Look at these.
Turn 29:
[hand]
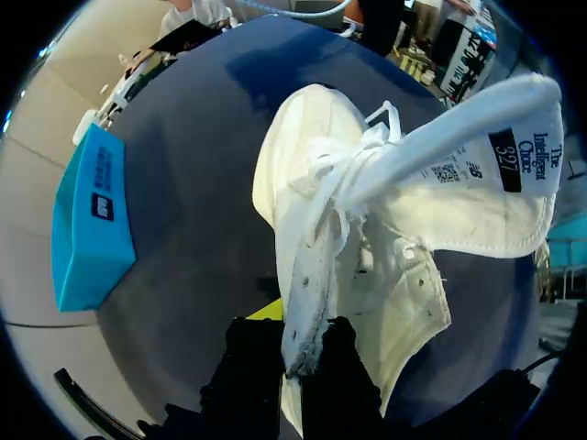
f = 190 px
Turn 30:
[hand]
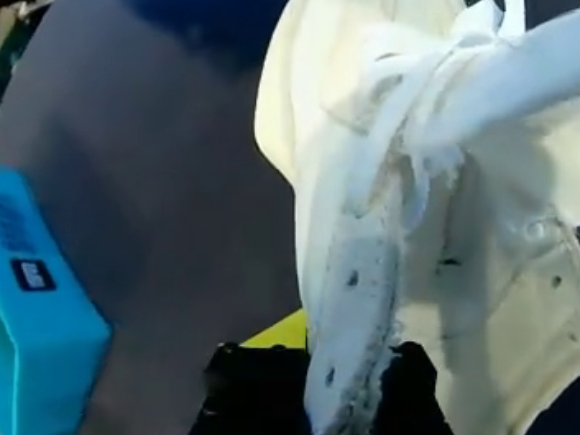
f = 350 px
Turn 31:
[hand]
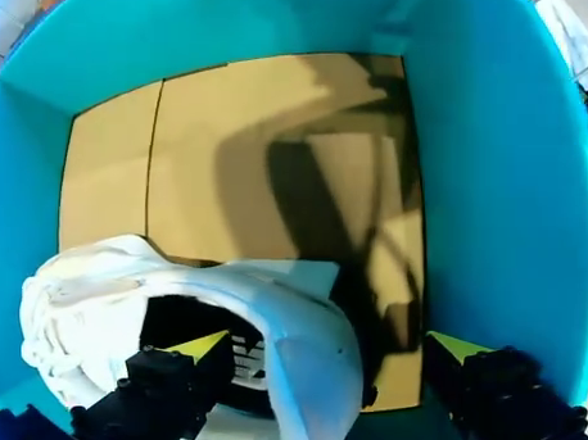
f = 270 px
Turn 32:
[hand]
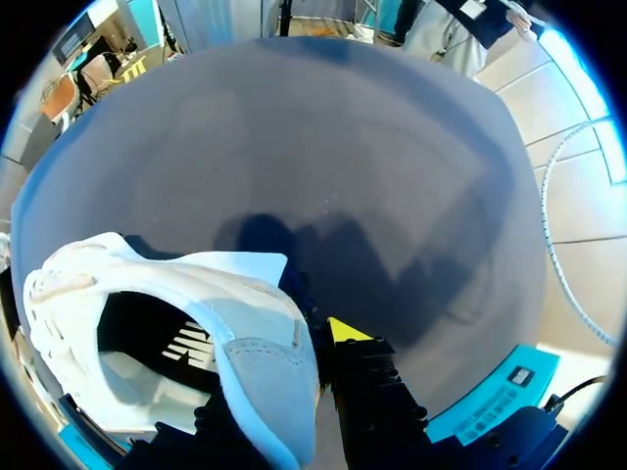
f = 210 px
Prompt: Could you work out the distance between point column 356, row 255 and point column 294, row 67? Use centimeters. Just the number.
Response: 24.4

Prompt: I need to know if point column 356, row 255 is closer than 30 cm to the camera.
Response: yes

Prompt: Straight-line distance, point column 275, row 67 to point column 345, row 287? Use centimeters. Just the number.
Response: 27.2

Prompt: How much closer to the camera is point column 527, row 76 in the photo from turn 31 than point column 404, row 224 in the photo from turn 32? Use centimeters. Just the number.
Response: 14.9

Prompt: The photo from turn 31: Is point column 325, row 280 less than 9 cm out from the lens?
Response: no

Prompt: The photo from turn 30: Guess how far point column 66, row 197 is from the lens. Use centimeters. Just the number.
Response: 42.9

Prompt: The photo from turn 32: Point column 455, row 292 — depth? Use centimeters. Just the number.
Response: 21.0

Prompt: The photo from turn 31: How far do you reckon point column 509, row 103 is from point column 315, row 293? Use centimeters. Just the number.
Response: 12.3

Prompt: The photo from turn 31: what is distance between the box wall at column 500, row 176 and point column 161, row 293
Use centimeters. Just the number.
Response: 13.8

